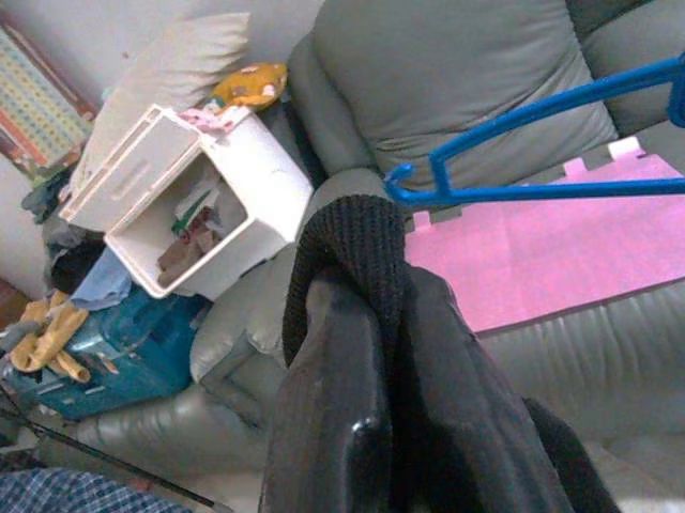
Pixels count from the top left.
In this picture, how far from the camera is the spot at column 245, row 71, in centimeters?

about 110.4 centimeters

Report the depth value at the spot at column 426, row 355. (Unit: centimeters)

about 6.4 centimeters

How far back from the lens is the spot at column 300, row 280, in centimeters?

about 10.3 centimeters

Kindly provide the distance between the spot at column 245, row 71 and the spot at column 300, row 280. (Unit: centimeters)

about 113.6 centimeters

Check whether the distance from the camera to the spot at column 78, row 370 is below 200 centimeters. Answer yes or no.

yes

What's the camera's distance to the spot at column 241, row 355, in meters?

about 0.860 meters

